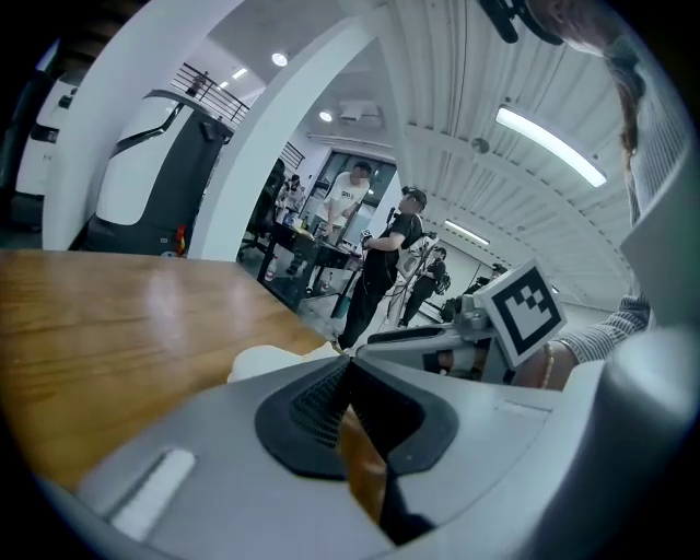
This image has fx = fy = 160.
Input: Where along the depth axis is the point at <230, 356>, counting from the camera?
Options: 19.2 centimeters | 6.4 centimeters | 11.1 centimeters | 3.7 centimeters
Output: 19.2 centimeters
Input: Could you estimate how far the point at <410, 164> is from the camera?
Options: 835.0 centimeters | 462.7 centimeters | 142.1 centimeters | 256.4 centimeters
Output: 256.4 centimeters
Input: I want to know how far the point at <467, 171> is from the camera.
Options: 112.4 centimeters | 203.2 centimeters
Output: 203.2 centimeters
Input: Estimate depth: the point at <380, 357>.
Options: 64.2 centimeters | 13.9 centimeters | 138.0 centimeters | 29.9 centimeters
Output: 13.9 centimeters
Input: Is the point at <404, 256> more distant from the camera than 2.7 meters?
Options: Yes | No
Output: No
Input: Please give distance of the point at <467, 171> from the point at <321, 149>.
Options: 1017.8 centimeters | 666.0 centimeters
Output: 666.0 centimeters
